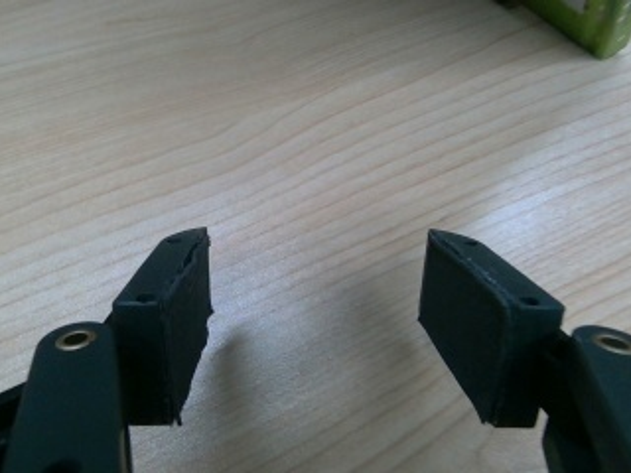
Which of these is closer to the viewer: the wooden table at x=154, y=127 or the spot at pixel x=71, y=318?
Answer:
The spot at pixel x=71, y=318
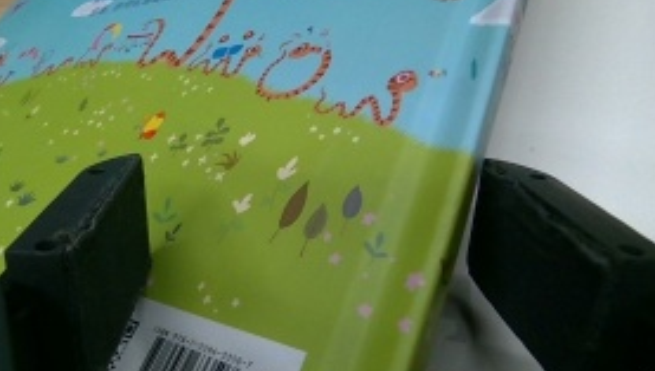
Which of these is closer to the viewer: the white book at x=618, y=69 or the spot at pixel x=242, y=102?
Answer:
The spot at pixel x=242, y=102
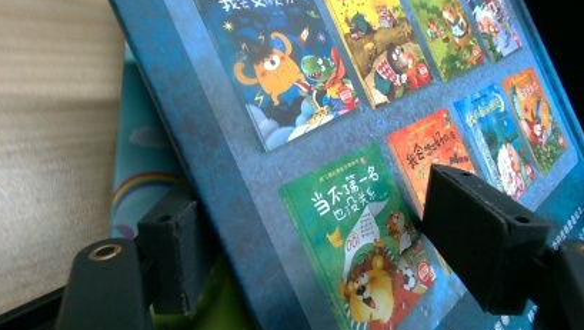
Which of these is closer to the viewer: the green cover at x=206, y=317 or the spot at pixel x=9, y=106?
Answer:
The green cover at x=206, y=317
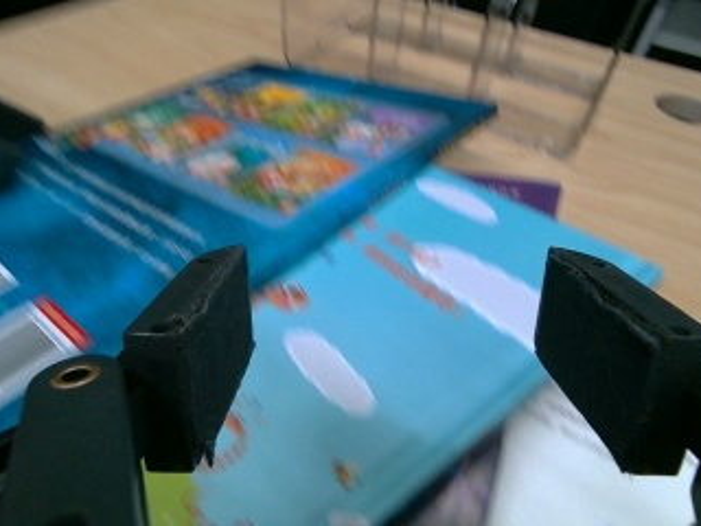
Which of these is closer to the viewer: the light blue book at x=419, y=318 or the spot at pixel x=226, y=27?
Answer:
The light blue book at x=419, y=318
